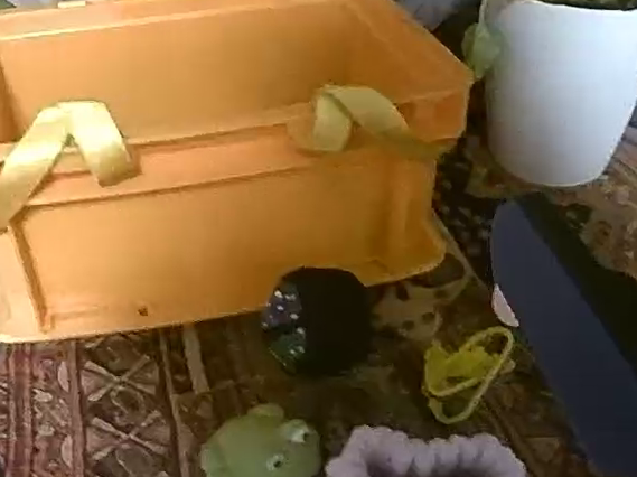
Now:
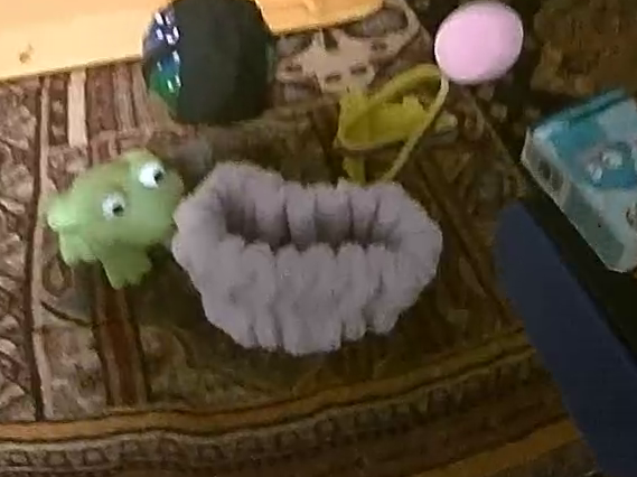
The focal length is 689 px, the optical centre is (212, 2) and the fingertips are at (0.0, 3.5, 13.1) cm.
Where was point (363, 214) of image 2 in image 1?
[468, 458]
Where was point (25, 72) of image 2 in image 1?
[144, 325]
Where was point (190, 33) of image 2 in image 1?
[309, 309]
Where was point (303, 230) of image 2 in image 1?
[427, 474]
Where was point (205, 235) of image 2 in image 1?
out of view
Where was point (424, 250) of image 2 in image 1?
out of view
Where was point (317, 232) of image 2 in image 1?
[435, 474]
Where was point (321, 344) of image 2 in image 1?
out of view
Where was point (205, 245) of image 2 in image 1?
out of view
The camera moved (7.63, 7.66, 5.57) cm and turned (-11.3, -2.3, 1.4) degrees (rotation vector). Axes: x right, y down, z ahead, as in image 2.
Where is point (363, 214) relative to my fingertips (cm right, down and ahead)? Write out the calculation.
Same point in image 1: (468, 458)
Lens distortion: too large to triangulate
Depth ≈ 20.1 cm
Right of the camera ≈ 4.6 cm
Down from the camera ≈ 6.5 cm
From the fingertips = (right, down, depth) - fingertips = (4.6, 6.5, 20.1) - (0.0, 3.5, 13.1) = (4.6, 3.0, 7.0) cm
Between the fingers? no
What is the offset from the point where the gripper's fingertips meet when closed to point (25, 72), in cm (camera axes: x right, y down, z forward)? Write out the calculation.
Same point in image 1: (144, 325)
Lens distortion: large, but it mostly cancels out here
Corrected for the turn = (144, 325) rotated by (11.3, 2.3, -1.4) degrees = (181, 172)
Disparity in x = 181 - 25 = 156 px
Pixels from centre = 181 - 212 = -31 px
Depth = (focal length * move right - pixels from centre * move ahead) / disparity = (689 * 7.63 - (-31) * 5.57) / 156 = (5257.07 - (-172.67)) / 156 = 5429.74 / 156 = 34.8 cm
Right of the camera ≈ -9.8 cm
Down from the camera ≈ 3.6 cm
From the fingertips = (right, down, depth) - fingertips = (-9.8, 3.6, 34.8) - (0.0, 3.5, 13.1) = (-9.8, 0.1, 21.7) cm
Between the fingers? no
